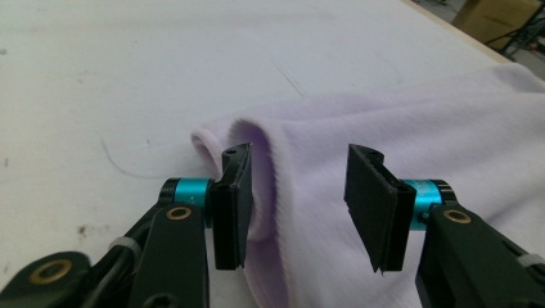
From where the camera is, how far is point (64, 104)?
17.0 centimetres

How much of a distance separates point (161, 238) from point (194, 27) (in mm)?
249

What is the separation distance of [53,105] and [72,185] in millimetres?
63

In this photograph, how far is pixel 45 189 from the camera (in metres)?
0.134

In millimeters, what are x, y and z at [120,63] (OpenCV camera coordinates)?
(-113, -67, 205)

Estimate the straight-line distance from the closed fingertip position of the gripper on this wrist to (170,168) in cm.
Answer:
7.9

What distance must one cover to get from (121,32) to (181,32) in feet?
0.161

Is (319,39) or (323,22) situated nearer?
(319,39)

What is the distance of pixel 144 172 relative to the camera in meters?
0.151

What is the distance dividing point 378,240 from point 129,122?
157mm

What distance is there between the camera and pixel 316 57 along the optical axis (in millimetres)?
275

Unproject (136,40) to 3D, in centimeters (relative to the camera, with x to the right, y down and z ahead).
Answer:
(-11.2, -9.4, 22.9)

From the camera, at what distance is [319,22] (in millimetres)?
331

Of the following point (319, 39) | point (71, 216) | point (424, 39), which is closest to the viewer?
point (71, 216)

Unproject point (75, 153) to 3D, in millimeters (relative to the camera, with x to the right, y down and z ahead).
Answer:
(-107, 0, 150)

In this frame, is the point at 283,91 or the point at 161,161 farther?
the point at 283,91

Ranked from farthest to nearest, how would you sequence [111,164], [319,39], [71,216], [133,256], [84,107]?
[319,39]
[84,107]
[111,164]
[71,216]
[133,256]

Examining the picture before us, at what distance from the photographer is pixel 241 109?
201mm

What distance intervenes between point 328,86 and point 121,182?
17.8cm

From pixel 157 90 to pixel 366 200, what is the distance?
0.545ft

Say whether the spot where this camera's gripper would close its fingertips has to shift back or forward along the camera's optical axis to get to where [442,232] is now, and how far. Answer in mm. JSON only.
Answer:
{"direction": "back", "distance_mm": 50}

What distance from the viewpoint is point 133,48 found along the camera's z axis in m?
0.221

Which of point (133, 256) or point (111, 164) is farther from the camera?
point (111, 164)

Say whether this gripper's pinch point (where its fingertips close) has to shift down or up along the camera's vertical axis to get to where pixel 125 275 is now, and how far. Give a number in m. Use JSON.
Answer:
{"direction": "down", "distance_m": 0.018}

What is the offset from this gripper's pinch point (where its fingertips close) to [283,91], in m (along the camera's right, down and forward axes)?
(-0.001, -0.058, 0.112)

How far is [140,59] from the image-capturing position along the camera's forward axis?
21.4 cm

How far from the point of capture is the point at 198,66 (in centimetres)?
22.4
